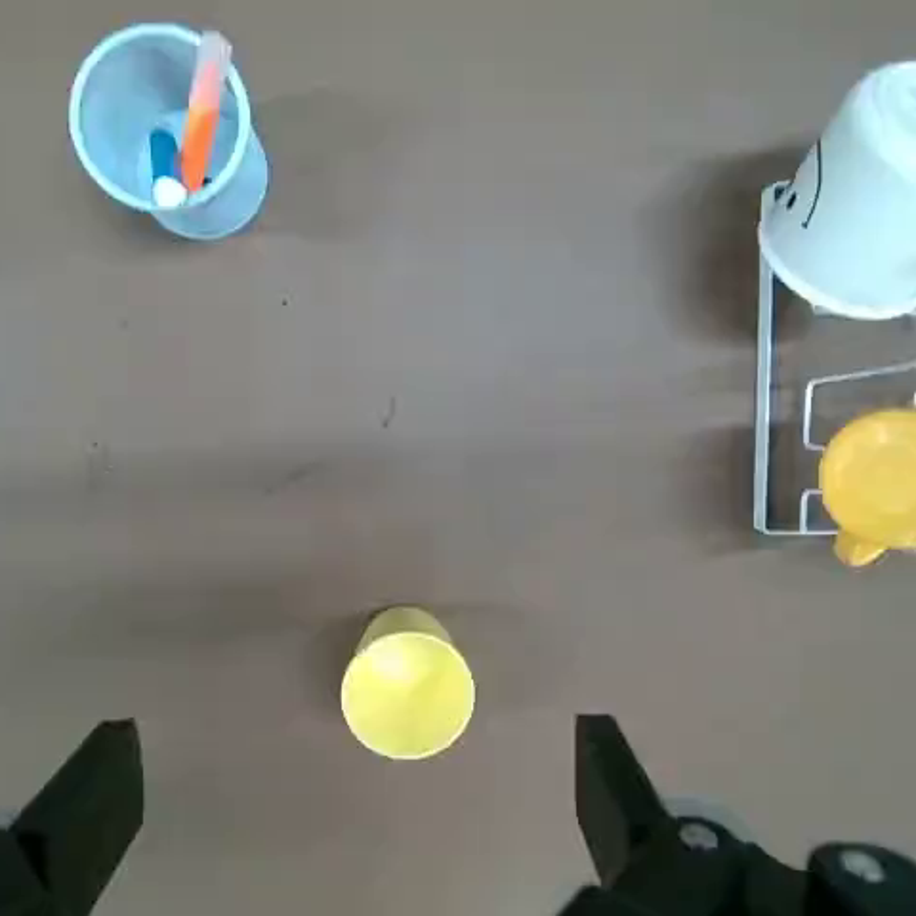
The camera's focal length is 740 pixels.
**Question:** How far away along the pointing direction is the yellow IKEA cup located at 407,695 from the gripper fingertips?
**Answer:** 28.7 centimetres

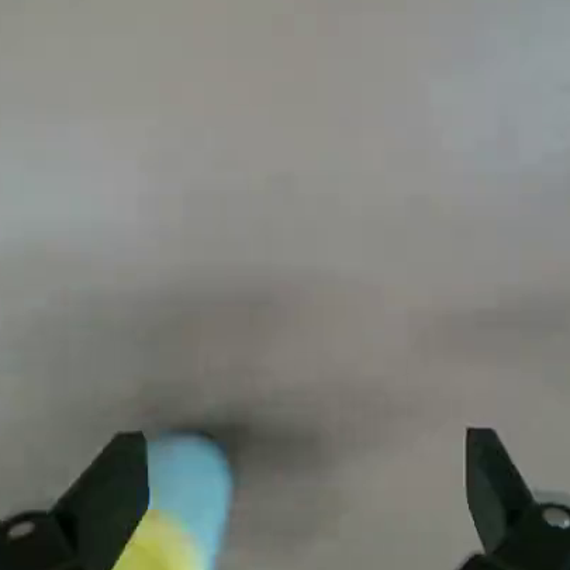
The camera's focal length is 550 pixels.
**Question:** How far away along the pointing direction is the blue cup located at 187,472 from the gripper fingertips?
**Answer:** 12.2 centimetres

